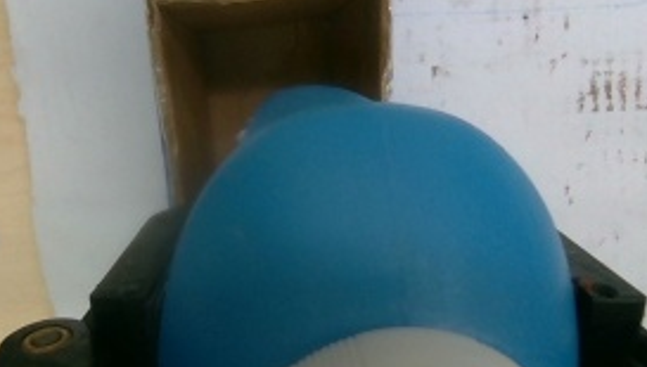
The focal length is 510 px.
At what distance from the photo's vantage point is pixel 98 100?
0.380 m

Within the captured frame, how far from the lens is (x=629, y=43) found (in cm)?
41.3

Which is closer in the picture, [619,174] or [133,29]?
[133,29]

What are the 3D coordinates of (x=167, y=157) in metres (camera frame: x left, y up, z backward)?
(0.070, 0.012, -0.224)

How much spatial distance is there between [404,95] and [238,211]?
33.8 cm

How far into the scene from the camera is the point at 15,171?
389mm

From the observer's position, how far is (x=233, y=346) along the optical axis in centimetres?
6.8

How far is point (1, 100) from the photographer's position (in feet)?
1.243

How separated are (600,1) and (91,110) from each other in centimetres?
39.2

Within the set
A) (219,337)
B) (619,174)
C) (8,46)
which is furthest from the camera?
(619,174)

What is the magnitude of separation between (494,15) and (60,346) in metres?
0.394

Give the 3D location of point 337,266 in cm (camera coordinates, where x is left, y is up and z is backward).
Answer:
(-0.2, -1.1, -6.9)

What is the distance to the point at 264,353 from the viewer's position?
66mm

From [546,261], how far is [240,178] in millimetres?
48

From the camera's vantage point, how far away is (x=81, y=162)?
0.387 m

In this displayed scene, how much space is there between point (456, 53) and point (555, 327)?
13.64 inches

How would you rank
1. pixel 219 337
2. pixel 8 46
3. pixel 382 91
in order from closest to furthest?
1. pixel 219 337
2. pixel 382 91
3. pixel 8 46

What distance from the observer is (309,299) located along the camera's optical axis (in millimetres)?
67

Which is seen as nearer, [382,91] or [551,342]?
[551,342]

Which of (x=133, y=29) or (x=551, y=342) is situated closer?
(x=551, y=342)

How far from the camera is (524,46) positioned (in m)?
0.402

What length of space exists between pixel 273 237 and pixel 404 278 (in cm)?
1.9

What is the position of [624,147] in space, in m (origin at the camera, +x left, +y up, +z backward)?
(-0.241, 0.028, -0.430)
